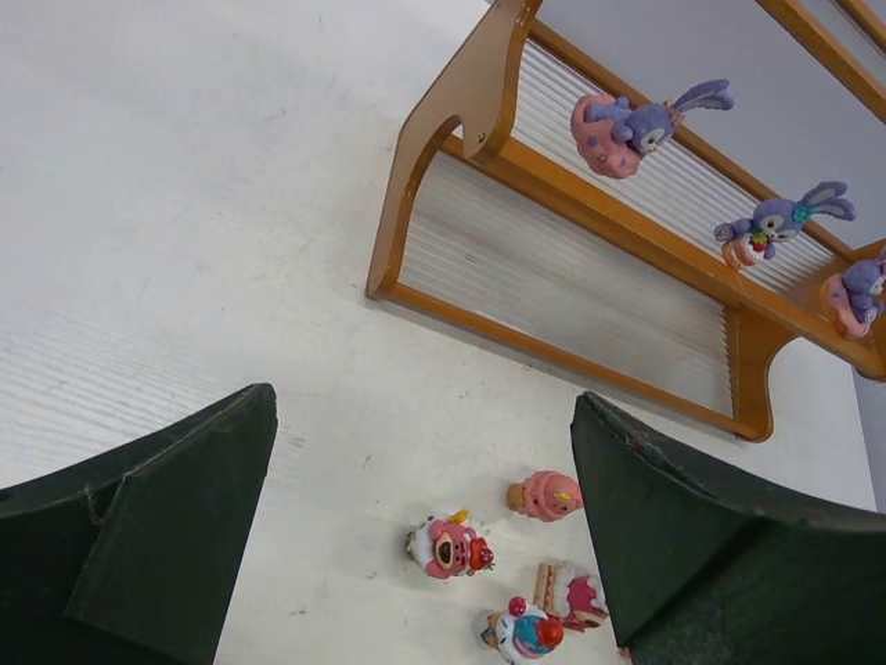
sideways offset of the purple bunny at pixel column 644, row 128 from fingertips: Right 5 inches
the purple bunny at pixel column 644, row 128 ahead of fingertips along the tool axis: 9 inches
